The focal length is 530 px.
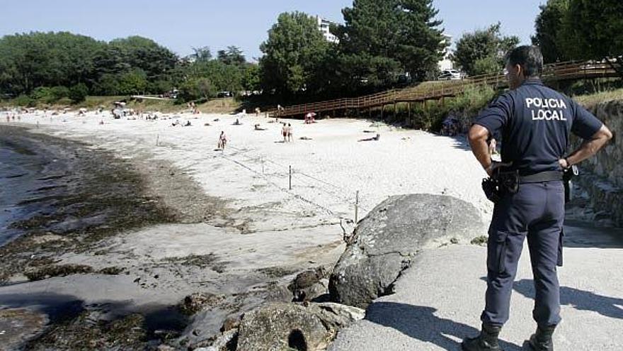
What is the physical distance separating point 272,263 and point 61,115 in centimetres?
7160

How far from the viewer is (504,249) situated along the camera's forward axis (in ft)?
13.2

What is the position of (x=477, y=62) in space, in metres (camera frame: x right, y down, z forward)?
(14.03, -9.58, 44.62)

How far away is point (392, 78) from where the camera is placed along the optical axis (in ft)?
161

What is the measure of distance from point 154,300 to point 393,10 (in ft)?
147

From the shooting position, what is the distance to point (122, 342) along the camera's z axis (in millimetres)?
7934

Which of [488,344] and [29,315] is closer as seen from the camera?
[488,344]

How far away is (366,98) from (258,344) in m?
39.6

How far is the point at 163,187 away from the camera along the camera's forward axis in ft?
68.6

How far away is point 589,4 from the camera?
22.8 metres

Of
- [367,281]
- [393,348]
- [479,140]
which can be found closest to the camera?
[479,140]

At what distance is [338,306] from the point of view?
18.4 ft

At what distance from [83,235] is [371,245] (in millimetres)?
10339

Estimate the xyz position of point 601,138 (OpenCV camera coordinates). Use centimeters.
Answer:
(227, -29, 413)

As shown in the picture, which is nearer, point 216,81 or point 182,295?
point 182,295

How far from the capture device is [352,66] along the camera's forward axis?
155 ft

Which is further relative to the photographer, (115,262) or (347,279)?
(115,262)

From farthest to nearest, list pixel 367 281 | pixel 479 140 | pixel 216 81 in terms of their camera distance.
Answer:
pixel 216 81, pixel 367 281, pixel 479 140

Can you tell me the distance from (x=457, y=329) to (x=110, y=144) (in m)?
38.8

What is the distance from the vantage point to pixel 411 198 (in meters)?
7.79

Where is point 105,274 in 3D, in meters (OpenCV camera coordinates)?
(-4.34, 2.07, 11.09)

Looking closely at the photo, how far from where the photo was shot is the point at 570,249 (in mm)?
7578

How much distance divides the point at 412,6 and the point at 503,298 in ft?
158
